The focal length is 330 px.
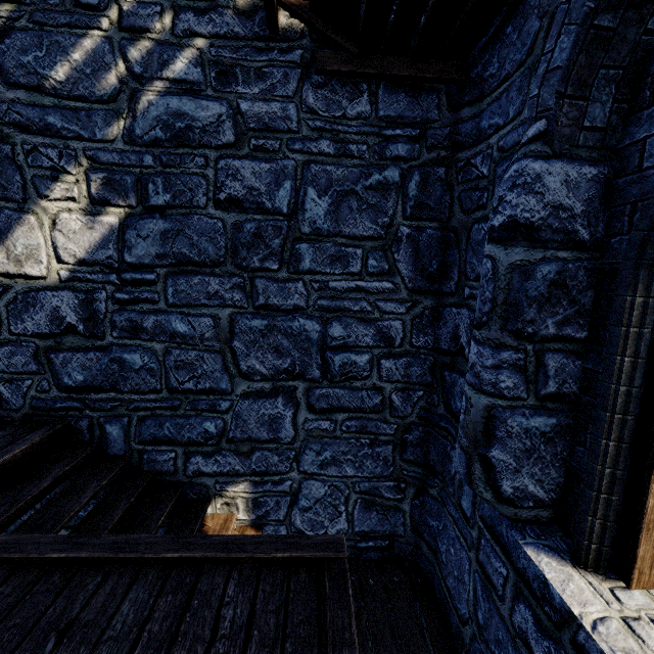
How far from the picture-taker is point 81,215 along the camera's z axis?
3619 millimetres

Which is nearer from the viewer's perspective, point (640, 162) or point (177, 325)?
point (640, 162)

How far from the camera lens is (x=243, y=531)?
164 inches

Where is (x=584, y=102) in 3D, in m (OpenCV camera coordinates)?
(1.66, -1.45, 2.11)

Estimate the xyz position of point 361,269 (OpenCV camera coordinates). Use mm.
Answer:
(403, -679, 3846)

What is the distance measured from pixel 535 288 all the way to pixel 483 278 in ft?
1.20

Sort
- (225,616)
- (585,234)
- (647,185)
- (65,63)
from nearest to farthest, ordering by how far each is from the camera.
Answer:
(225,616) → (647,185) → (585,234) → (65,63)

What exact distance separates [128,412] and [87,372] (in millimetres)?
664

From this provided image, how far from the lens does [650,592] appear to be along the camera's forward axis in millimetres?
2078

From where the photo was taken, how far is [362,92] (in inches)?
140

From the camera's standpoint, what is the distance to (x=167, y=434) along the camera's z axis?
4043mm

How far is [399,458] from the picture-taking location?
423 cm

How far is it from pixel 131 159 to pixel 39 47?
4.45 feet

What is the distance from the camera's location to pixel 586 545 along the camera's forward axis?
2.21 metres

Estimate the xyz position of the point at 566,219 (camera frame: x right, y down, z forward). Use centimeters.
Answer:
(165, -74, 225)

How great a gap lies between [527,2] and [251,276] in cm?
336

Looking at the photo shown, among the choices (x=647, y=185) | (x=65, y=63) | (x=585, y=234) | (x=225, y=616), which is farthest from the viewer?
(x=65, y=63)

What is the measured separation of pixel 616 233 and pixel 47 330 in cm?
546

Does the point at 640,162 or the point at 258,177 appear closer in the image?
the point at 640,162

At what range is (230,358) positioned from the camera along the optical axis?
3936 mm

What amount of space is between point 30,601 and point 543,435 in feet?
11.4

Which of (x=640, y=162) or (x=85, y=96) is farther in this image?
(x=85, y=96)

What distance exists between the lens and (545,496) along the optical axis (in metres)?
2.57
